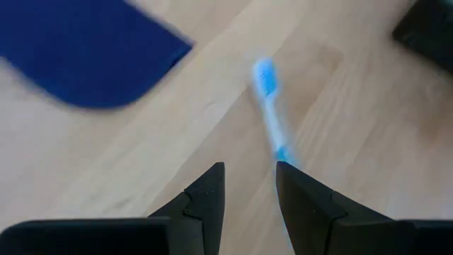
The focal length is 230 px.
How far are the fingers' ends from the brush at <272, 116>, in centimetres? Use a full sentence.
Answer:
The distance separating the brush at <272, 116> from the fingertips is 6.9 centimeters.
